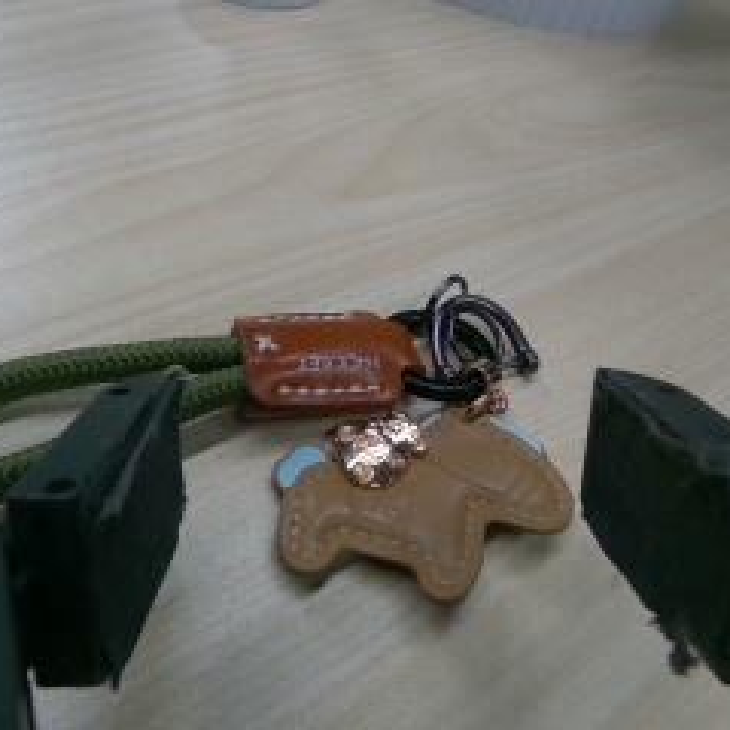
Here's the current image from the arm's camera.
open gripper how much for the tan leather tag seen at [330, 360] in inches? ~0.8 in
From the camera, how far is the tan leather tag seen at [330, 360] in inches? ~5.3 in
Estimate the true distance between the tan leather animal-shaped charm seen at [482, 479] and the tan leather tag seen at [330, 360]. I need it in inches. ~1.5 in
